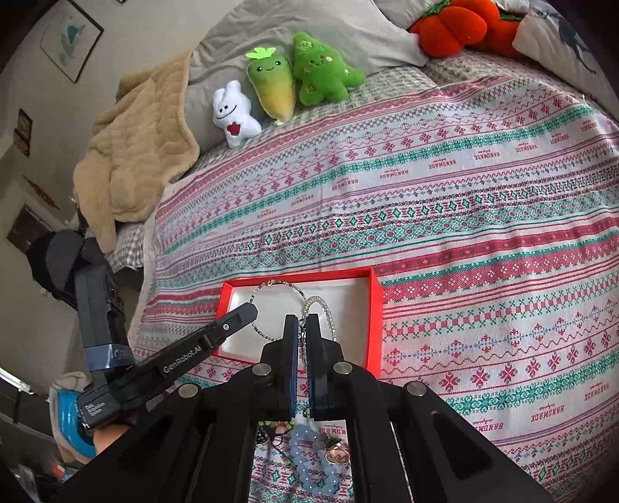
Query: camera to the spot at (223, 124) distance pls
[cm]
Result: 55.7 centimetres or so.
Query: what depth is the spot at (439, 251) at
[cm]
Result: Estimated at 22.4 centimetres.
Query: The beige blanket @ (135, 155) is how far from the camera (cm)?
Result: Close to 73.4 centimetres.
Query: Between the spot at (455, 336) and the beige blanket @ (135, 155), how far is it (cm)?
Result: Around 112.5 centimetres, point to point.
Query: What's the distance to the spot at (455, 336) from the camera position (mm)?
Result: About 183 millimetres from the camera.
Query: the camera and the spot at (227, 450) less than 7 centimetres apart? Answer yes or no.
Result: Yes
